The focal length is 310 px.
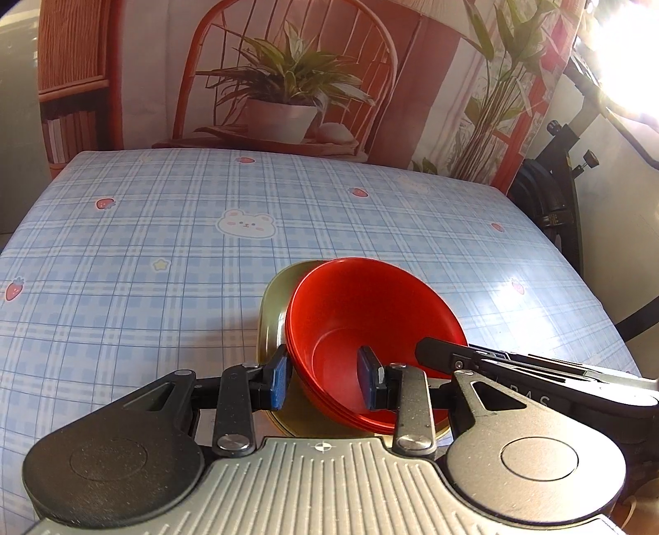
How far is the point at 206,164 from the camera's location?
0.373m

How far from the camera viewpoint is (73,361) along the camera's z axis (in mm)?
158

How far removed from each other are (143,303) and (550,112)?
1006 mm

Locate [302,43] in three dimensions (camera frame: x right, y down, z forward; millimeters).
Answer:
(-32, -377, 386)

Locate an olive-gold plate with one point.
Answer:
[274, 305]

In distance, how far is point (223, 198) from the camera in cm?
32.4

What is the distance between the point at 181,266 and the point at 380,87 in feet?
1.534

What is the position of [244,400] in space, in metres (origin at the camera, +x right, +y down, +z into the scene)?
(-0.021, 0.032, 0.075)

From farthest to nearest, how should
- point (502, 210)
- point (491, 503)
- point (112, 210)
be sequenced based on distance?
point (502, 210)
point (112, 210)
point (491, 503)

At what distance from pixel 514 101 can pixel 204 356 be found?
77.0 cm

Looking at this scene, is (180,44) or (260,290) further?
(180,44)

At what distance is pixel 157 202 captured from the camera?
0.296 meters

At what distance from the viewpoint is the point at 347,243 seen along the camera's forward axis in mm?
315

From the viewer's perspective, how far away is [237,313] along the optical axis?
0.740ft

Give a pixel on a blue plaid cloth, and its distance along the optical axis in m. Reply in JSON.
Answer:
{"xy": [173, 255], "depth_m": 0.250}

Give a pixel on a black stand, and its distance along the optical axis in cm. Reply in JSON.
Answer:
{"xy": [556, 194], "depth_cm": 65.2}

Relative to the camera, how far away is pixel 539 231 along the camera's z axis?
495 millimetres

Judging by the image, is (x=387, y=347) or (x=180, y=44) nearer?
(x=387, y=347)

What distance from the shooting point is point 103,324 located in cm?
18.6

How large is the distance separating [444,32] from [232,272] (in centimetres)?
55.3
